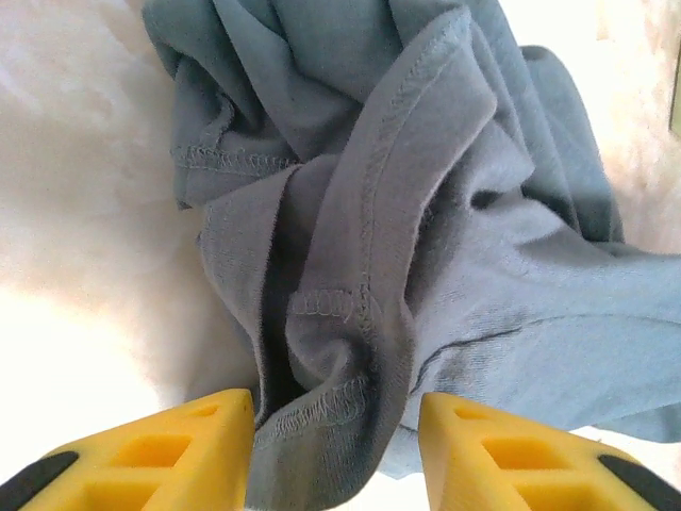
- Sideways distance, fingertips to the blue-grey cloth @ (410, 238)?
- right by 0.015 m
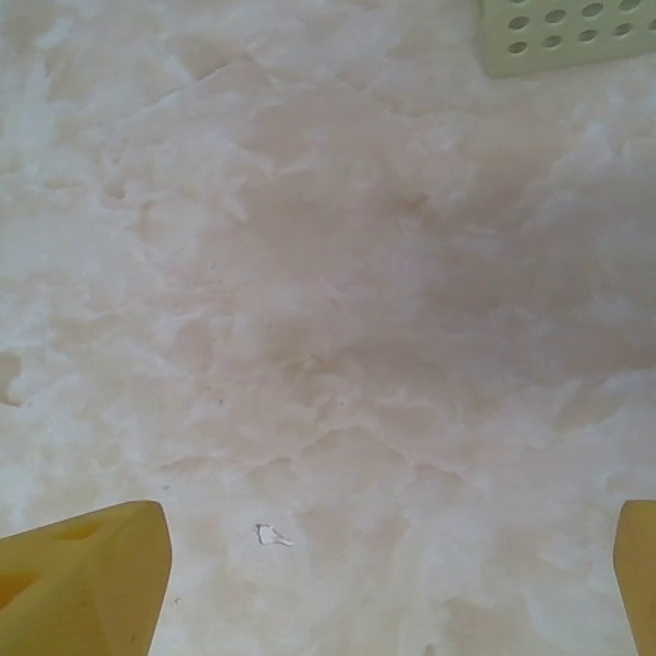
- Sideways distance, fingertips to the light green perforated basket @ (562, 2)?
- right by 0.069 m
